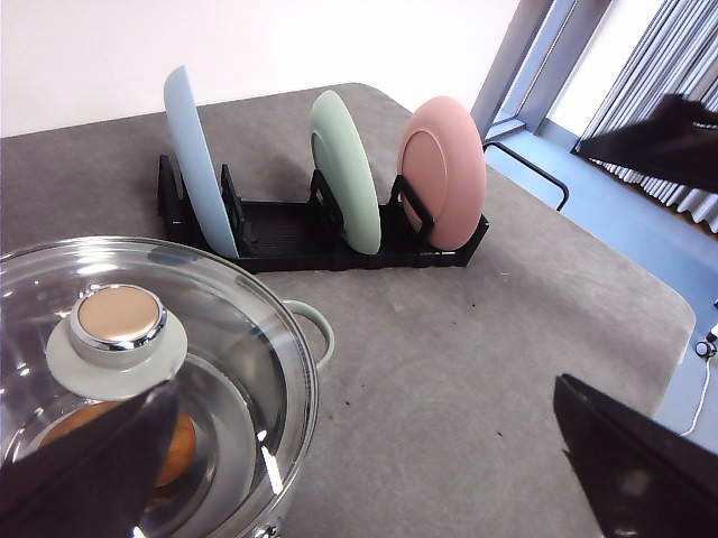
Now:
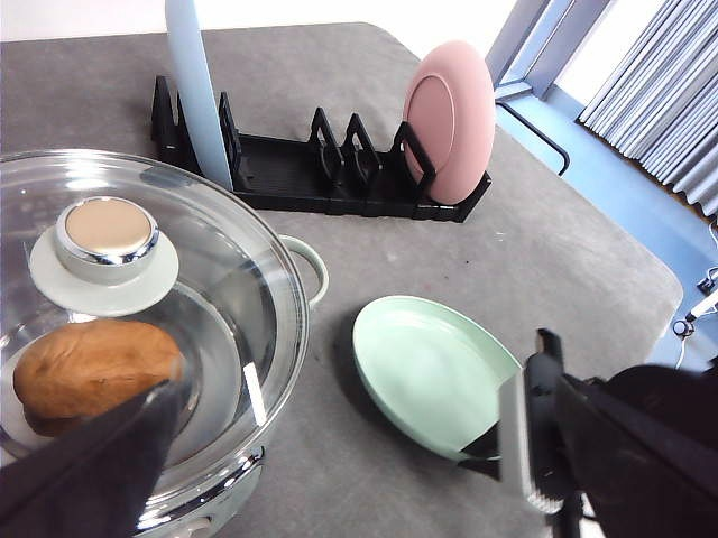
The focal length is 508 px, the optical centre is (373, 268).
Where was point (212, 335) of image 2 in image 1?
[225, 404]
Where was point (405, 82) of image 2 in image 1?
[398, 136]
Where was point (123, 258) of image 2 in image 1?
[134, 343]
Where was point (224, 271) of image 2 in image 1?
[233, 339]
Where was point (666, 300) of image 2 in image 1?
[680, 326]
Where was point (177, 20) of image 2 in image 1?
[176, 107]
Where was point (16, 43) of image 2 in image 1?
[25, 134]
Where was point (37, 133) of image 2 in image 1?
[49, 219]
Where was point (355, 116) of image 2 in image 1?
hidden
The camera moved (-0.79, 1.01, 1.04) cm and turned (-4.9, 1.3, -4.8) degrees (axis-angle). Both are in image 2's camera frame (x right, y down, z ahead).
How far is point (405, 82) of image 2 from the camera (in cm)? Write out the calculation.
In image 1: (398, 136)
Lens distortion: small
With the camera's turn undone = (398, 136) rotated by (4.9, -1.3, 4.8) degrees = (400, 91)
Shift in y = 91 − 82 = 9 px, too small to triangulate
Estimated depth ≈ 97.4 cm
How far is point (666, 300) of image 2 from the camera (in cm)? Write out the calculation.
In image 1: (680, 326)
Lens distortion: small
With the camera's turn undone = (680, 326) rotated by (4.9, -1.3, 4.8) degrees = (658, 306)
Shift in x = 658 − 666 = -8 px, too small to triangulate
Estimated depth ≈ 81.7 cm
